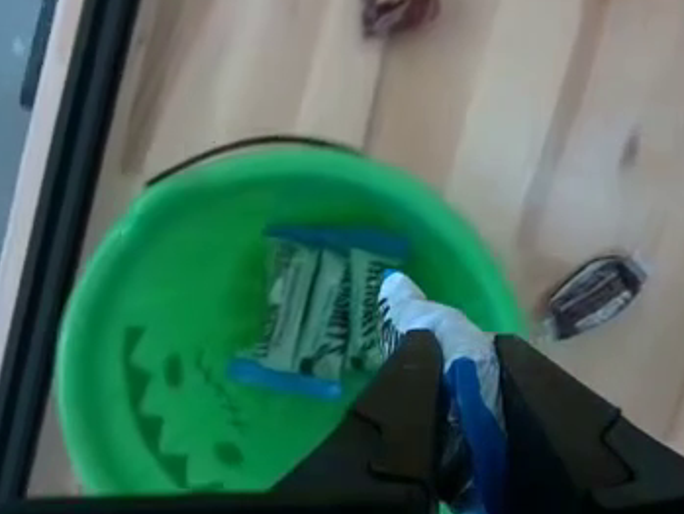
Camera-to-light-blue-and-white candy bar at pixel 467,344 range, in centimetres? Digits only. 10.4
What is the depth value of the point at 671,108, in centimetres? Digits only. 32.8
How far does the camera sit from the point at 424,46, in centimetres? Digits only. 33.6
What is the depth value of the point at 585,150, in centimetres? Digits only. 33.5
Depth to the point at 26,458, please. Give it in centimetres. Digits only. 37.9
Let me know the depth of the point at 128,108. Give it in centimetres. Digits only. 35.4
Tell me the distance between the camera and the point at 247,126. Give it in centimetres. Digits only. 34.9
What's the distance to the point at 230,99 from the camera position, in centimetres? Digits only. 34.8
